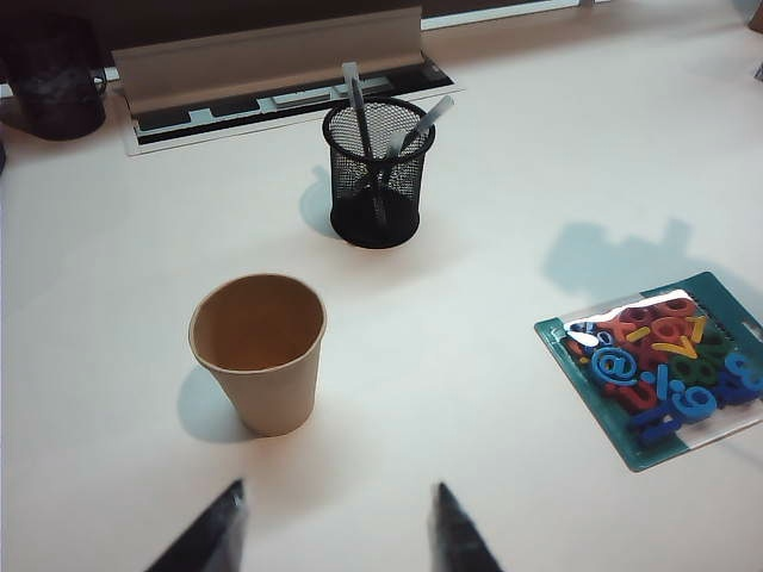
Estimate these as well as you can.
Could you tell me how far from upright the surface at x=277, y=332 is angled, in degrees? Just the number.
6
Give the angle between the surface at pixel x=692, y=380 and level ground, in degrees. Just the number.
1
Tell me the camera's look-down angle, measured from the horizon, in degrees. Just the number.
49
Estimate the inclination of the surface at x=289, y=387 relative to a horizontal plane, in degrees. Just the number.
83
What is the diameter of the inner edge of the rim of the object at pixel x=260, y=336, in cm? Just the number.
6.9
